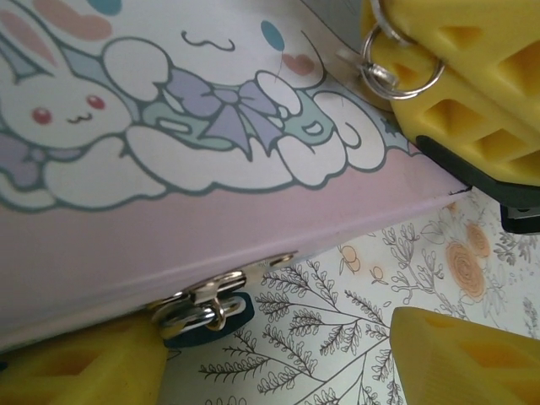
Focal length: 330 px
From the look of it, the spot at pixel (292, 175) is 6.1 cm from the camera.
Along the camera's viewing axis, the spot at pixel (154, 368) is 8.5 cm out.
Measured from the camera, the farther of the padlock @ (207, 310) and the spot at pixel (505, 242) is the spot at pixel (505, 242).
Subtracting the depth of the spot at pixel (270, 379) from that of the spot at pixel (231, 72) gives -5.3 cm.
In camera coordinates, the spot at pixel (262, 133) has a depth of 6.1 cm.
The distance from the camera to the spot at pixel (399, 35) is 6.0 cm.
